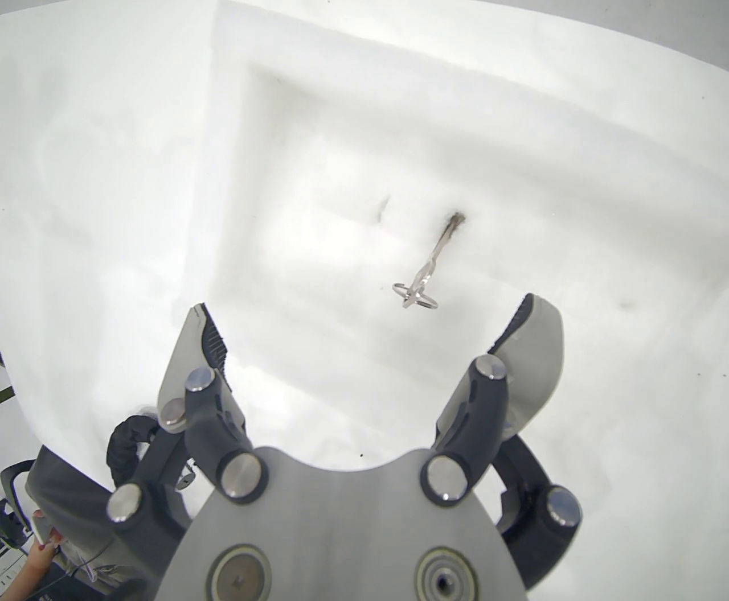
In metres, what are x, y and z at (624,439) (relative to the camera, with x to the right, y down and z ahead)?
(0.173, 0.096, 0.157)

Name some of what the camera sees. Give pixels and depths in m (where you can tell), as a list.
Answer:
- white foam tray [229, 114]
- small metal key [431, 264]: 0.145 m

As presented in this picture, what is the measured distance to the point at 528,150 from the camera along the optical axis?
110mm

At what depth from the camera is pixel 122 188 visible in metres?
0.19

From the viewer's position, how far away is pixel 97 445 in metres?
0.34

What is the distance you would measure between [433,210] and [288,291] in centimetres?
10.1

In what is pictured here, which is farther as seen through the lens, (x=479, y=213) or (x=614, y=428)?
(x=614, y=428)

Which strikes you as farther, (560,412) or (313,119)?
(560,412)

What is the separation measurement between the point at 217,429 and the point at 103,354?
0.976 feet

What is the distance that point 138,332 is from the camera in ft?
0.79

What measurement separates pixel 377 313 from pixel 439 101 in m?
0.11

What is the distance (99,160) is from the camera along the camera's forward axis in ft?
0.63

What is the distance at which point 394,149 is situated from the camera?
0.429 feet

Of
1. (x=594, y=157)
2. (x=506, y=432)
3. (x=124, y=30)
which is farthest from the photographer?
(x=124, y=30)

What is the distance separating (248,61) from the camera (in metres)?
0.11

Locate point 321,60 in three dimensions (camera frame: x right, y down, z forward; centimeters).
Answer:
(-1.4, -9.8, 11.0)

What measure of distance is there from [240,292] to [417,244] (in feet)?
0.43

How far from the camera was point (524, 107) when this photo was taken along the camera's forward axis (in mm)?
104
